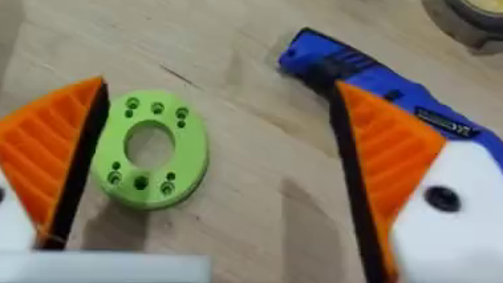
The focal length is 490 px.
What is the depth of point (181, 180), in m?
0.347
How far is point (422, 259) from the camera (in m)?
0.111
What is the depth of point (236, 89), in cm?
40.2
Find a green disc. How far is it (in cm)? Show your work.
Position in the image: (147, 189)
Opposite edges: (135, 206), (173, 94)
Span in pixels = √((173 - 135)² + (206 - 94)²) = 118 px
Real span ≈ 8.7 cm
Depth = focal length × real span / span in pixels = 490 × 8.7 / 118 = 36.1 cm
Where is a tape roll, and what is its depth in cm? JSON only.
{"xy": [486, 19], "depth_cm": 42.9}
